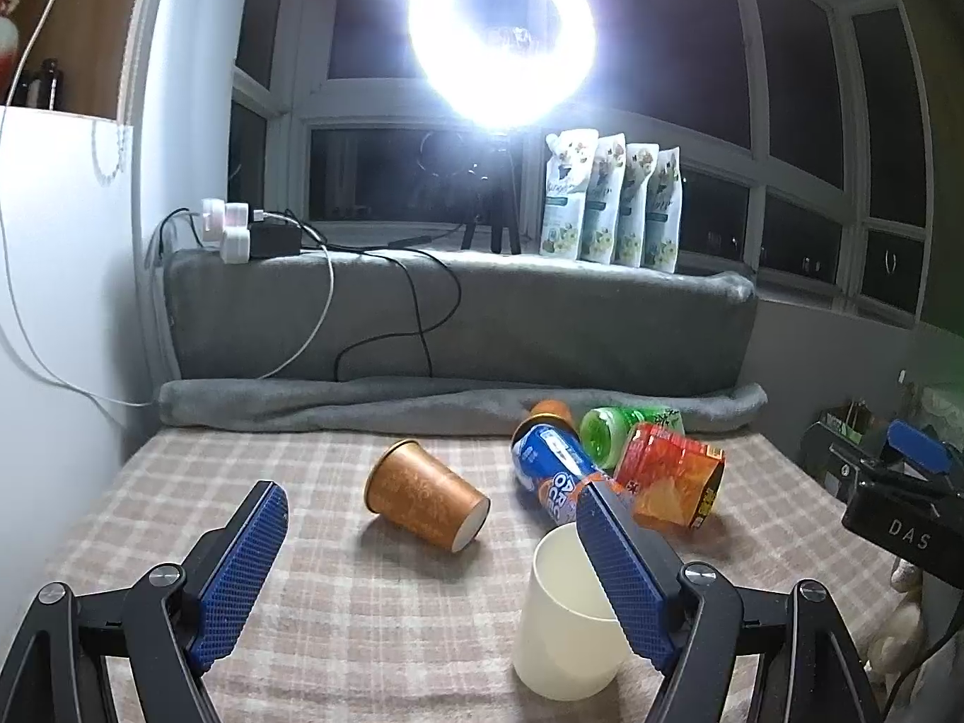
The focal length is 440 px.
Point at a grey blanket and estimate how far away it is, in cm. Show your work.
Position in the image: (368, 405)
Edges: (462, 435), (463, 380)
Size in the image = √((463 - 462)² + (435 - 380)²) = 55 px
Real size ≈ 6.9 cm
Depth = focal length · real size / size in the image = 440 · 6.9 / 55 = 55.2 cm
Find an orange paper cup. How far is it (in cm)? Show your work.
Position in the image: (411, 487)
Edges: (404, 527), (449, 469)
Size in the image = √((449 - 404)² + (527 - 469)²) = 73 px
Real size ≈ 5.9 cm
Depth = focal length · real size / size in the image = 440 · 5.9 / 73 = 35.6 cm
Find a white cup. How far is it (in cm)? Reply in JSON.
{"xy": [572, 647], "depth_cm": 17.4}
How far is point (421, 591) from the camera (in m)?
0.291
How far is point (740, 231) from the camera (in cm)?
126.3
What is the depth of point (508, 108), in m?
0.519
